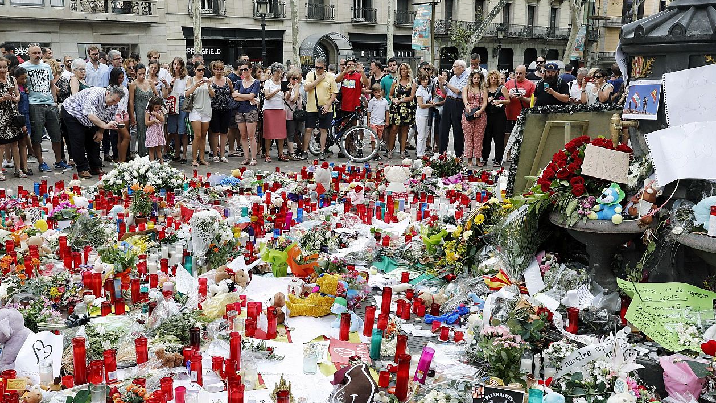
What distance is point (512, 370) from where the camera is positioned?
3449 millimetres

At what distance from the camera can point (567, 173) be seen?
15.0ft

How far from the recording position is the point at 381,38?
3329 centimetres

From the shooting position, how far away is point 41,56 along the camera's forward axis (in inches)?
415

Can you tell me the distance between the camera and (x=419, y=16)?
710 inches

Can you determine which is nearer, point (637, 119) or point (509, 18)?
point (637, 119)

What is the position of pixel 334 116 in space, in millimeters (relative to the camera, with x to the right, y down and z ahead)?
(-400, -1463, 11718)

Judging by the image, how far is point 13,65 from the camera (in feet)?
31.1

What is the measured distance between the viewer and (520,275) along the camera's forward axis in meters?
4.62

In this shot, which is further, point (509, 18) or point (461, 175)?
point (509, 18)

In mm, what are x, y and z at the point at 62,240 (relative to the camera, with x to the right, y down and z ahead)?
(-2300, 304, 5223)

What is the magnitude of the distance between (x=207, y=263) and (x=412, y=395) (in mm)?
2410

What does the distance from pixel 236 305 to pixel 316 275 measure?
0.96 meters

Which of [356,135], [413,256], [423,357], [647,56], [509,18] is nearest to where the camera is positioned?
[423,357]

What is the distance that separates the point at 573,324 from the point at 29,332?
3011 millimetres

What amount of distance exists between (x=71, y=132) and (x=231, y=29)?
800 inches

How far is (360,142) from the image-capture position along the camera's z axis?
1110 centimetres

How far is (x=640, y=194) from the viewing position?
4.31m

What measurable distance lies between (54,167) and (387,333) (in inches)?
289

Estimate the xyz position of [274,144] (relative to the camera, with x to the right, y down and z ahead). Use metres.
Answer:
(-1.65, -1.11, 13.30)

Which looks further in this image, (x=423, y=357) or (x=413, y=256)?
(x=413, y=256)

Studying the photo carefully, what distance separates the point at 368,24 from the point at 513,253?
2900cm

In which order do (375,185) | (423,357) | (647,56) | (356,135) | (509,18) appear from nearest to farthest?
(423,357)
(647,56)
(375,185)
(356,135)
(509,18)
